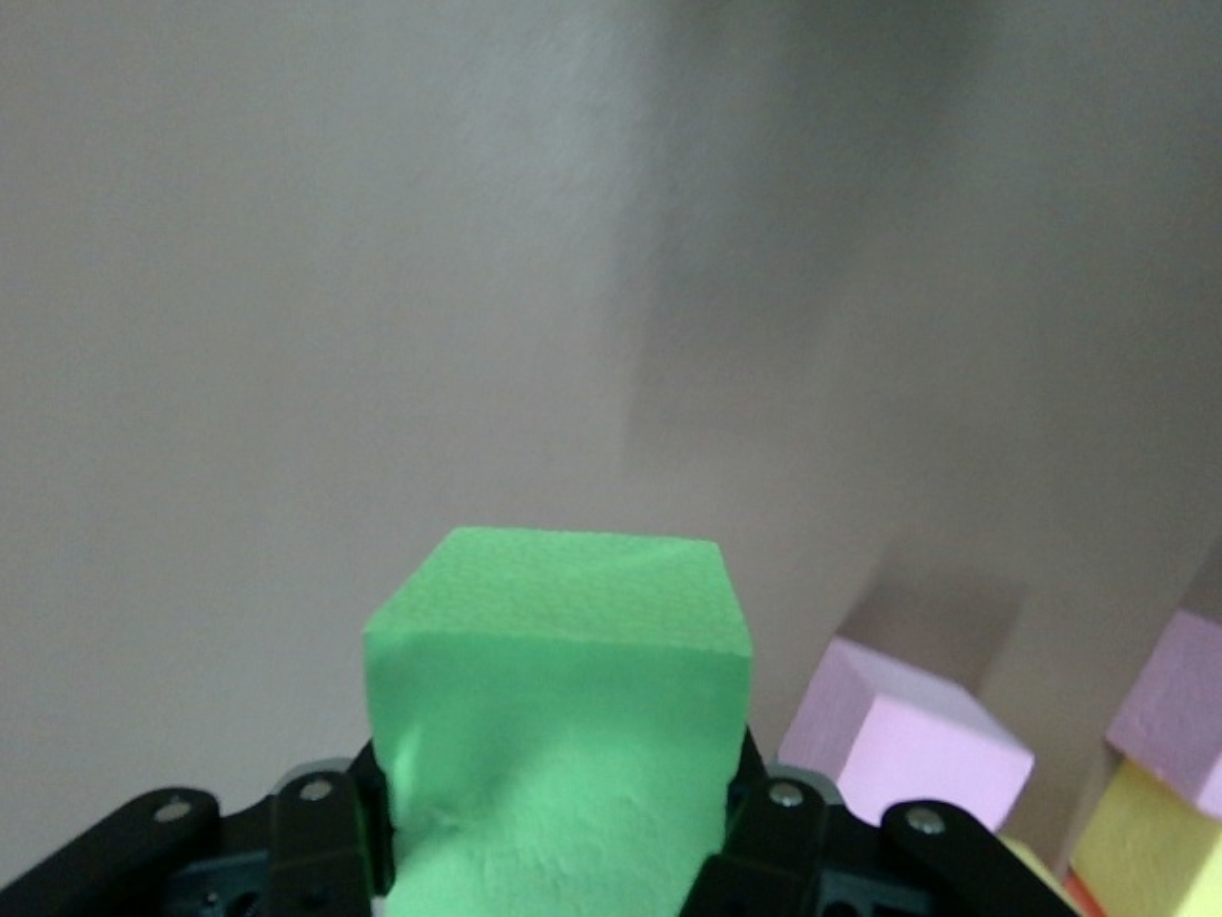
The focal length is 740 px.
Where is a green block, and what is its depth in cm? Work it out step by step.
Location: (558, 677)
Endpoints: (371, 722), (743, 722)
Apparent size = 743 - 371 = 372 px
True size ~ 5.9 cm
Depth = focal length * true size / apparent size = 740 * 5.9 / 372 = 11.7 cm
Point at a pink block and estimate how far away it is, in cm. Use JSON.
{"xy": [892, 730], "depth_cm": 25.6}
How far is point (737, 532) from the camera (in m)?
0.309
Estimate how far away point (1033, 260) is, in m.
0.292
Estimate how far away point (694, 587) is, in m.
0.138
